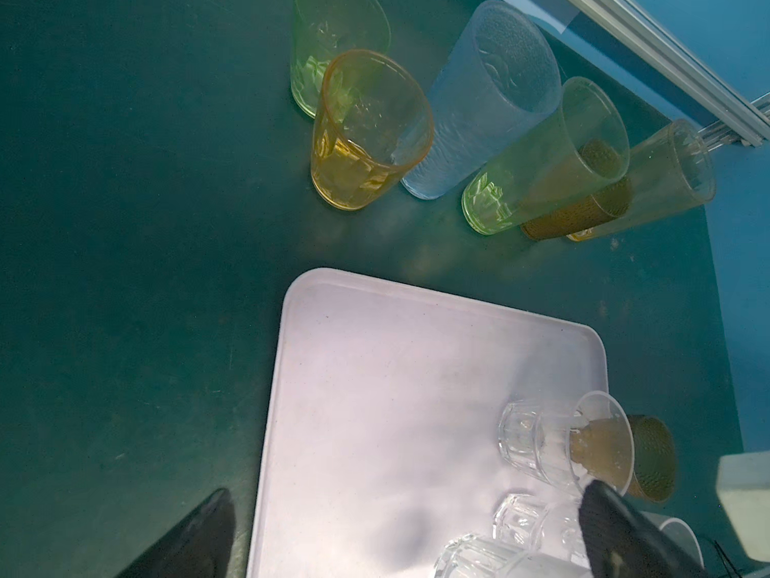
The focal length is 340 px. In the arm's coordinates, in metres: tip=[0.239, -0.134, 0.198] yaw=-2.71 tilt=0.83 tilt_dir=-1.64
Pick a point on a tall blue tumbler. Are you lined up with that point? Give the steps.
Tall blue tumbler: at (493, 94)
Where the gripper would land if it went straight down: (286, 434)
Offset right in the image: about 0.092 m
Offset up in the image: about 0.202 m
Image right, in the arm's axes = (cos(yaw), sin(yaw)) = (cos(-2.71), sin(-2.71)) = (-0.908, -0.418)
Image up, in the arm's axes = (-sin(yaw), cos(yaw)) = (0.418, -0.908)
Move = offset right * image right + offset up * image up = 0.092 * (-0.908, -0.418) + 0.202 * (0.418, -0.908) = (0.001, -0.222) m
Goal = tip + move = (0.239, -0.134) + (0.001, -0.222) = (0.240, -0.356) m
Distance to move = sqrt(0.001^2 + (-0.222)^2) = 0.222 m
Lined up (within 0.02 m)? 0.222 >= 0.02, so no
